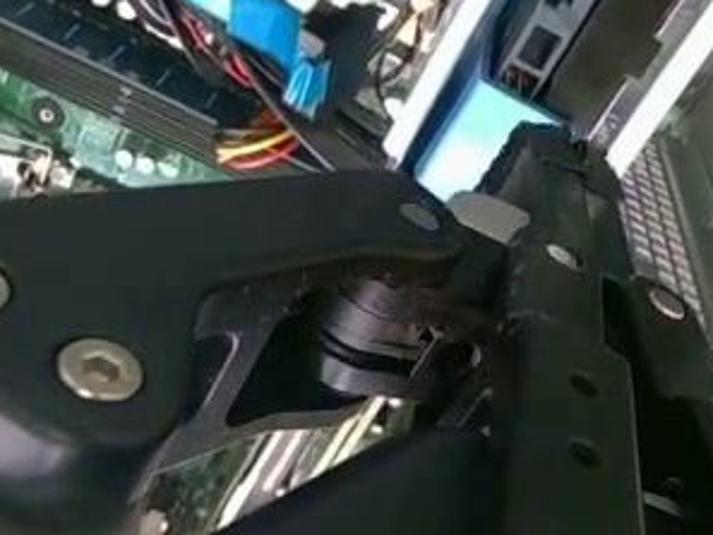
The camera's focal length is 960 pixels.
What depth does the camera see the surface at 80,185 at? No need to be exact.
The surface at 80,185 sits about 14 inches away.
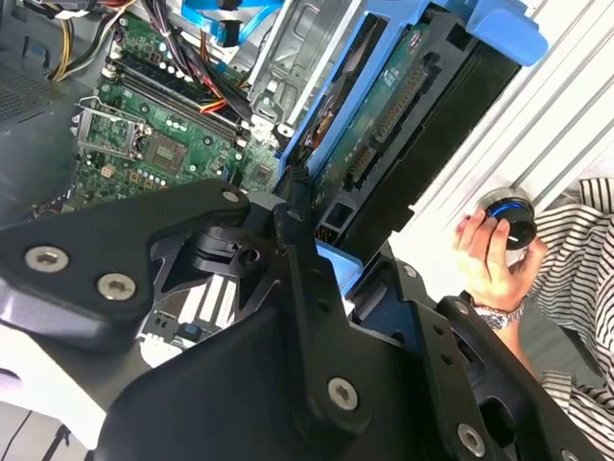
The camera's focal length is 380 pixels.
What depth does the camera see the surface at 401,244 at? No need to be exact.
The surface at 401,244 sits about 20 inches away.
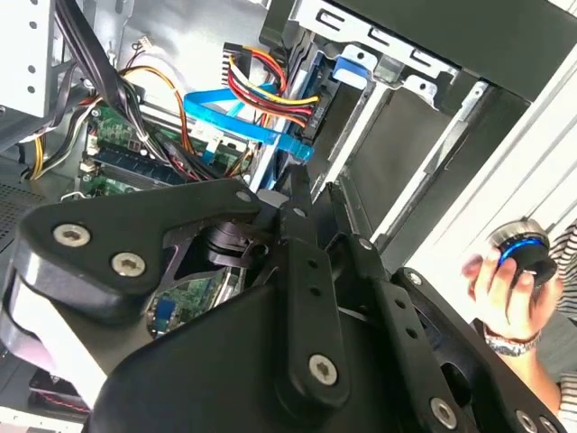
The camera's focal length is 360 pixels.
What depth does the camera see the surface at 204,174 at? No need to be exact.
The surface at 204,174 sits about 11 inches away.
